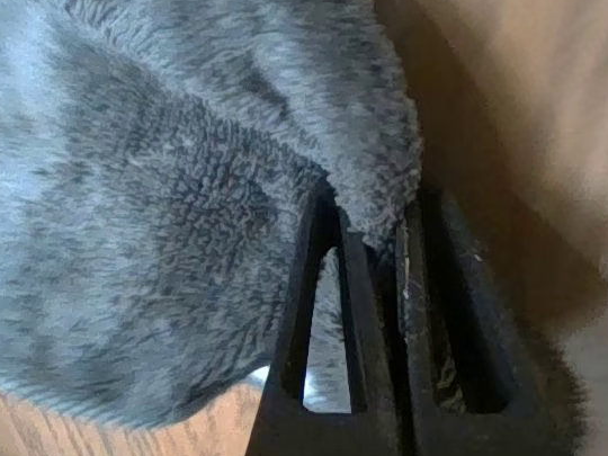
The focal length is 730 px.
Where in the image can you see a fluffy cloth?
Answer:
(135, 143)
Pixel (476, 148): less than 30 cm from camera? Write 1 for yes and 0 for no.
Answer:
1
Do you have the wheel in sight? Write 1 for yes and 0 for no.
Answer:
0
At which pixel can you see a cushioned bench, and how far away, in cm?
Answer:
No cushioned bench visible.
